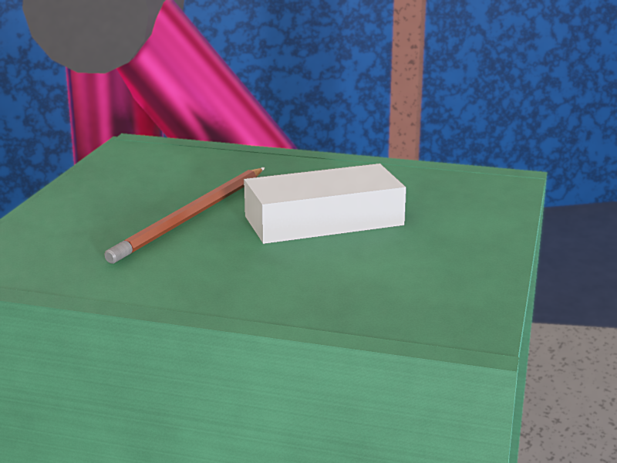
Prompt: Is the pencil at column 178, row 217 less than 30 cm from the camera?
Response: no

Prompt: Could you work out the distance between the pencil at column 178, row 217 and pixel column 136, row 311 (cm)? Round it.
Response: 9 cm

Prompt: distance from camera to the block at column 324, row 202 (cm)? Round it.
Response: 52 cm

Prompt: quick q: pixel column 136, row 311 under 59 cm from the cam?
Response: yes

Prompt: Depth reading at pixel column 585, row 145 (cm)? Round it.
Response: 429 cm

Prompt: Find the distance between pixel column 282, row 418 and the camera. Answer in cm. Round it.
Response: 45 cm

